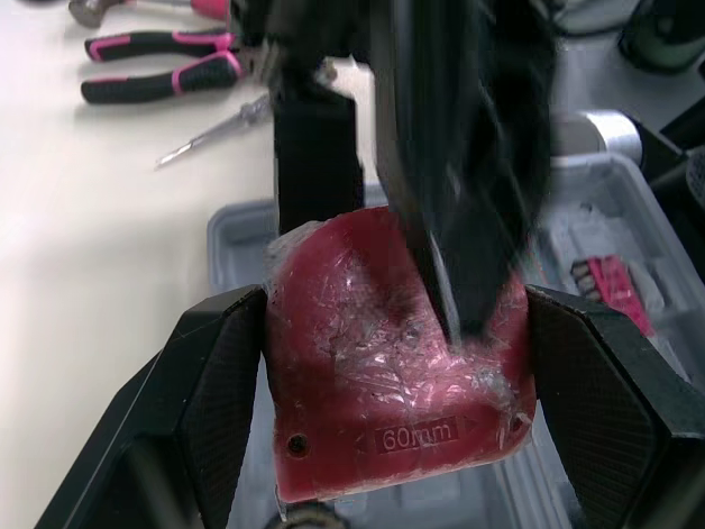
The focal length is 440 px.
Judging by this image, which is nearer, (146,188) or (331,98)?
(331,98)

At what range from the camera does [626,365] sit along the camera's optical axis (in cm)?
6.3

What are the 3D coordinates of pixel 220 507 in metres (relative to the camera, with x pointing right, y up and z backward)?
(-0.022, -0.040, -0.073)

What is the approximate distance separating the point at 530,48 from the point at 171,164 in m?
0.249

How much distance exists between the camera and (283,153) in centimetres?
13.7

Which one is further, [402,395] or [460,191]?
[402,395]

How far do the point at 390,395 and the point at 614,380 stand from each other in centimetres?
4.0

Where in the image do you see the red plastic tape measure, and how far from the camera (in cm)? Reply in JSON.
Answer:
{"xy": [341, 383], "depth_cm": 8.7}

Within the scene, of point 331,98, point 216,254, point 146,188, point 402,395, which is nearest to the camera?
point 402,395

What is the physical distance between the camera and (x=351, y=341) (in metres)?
0.087

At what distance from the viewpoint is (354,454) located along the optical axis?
3.39 inches

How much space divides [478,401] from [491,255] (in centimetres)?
3.9

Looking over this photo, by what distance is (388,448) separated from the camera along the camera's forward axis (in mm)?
86

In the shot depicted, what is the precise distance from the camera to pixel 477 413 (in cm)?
8.8

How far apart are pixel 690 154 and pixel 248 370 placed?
36.7 centimetres

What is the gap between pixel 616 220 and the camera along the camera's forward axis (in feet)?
0.837

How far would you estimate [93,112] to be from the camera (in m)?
0.280

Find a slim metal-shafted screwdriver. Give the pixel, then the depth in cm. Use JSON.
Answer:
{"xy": [212, 129], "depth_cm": 27.5}

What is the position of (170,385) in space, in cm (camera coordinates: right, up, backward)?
(-2.6, -1.7, -6.2)
